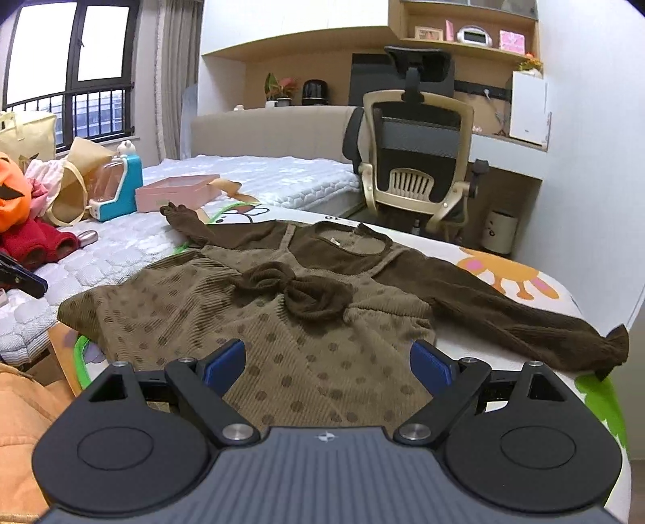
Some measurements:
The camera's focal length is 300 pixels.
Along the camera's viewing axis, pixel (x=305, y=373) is 0.234 meters out.
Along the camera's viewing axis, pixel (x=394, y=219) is 1.306 meters out.
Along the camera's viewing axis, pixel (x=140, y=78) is 1.928 meters out.
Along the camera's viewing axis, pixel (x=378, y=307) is 0.317 meters out.
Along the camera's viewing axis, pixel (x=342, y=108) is 1.480 meters out.
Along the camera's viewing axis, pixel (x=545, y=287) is 0.395 meters out.
